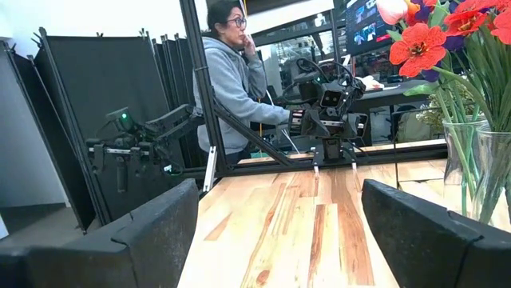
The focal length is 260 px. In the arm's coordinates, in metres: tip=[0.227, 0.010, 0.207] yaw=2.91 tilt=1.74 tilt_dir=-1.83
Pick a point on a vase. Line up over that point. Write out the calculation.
Vase: at (461, 167)
Spot straight below the gripper: below the image
Offset right in the image: about 0.225 m
Offset up in the image: about 0.198 m
Image right, in the arm's axes = (cos(yaw), sin(yaw)) = (cos(2.91), sin(2.91)) = (-0.973, 0.230)
Image up, in the arm's axes = (-sin(yaw), cos(yaw)) = (-0.230, -0.973)
Move = offset right * image right + offset up * image up = 0.225 * (-0.973, 0.230) + 0.198 * (-0.230, -0.973) = (-0.264, -0.141) m
Goal = tip + move = (0.227, 0.010) + (-0.264, -0.141) = (-0.037, -0.131) m
Length of the move = sqrt((-0.264)^2 + (-0.141)^2) = 0.299 m
Lined up already (within 0.02 m)? 0.299 >= 0.02, so no
